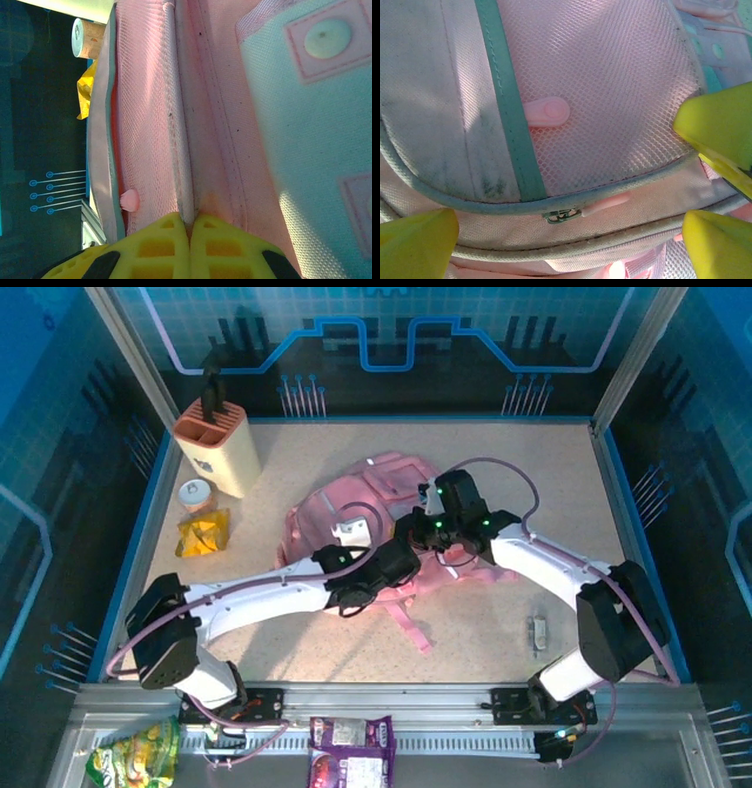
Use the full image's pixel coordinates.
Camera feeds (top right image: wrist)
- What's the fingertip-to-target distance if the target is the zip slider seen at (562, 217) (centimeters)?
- approx 0.6 cm
